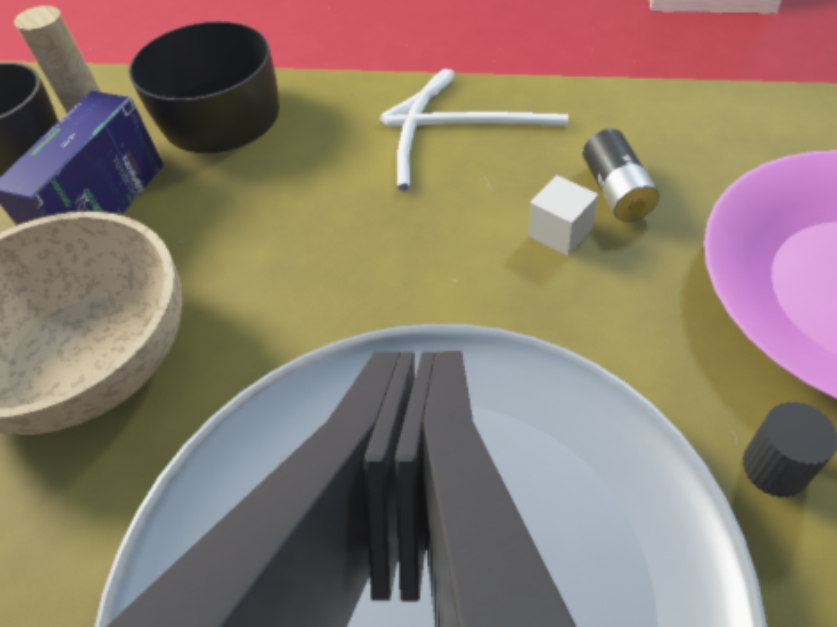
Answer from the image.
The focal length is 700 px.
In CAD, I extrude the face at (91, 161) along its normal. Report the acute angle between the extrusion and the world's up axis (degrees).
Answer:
around 90 deg
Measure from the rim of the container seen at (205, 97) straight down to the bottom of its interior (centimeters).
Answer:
around 3.9cm
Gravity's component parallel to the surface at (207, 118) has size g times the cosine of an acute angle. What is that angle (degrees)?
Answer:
around 4 deg
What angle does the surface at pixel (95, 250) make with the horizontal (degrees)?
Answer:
around 66 deg
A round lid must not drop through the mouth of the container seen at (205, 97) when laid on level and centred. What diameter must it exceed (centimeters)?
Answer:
around 8.1cm
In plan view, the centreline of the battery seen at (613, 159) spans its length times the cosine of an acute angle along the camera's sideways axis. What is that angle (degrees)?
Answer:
around 78 deg
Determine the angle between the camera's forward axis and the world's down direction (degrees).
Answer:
around 38 deg
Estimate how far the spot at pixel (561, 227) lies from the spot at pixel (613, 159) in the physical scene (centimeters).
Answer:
around 5.5cm
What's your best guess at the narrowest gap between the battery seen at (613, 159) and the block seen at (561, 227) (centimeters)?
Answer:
around 1.0cm
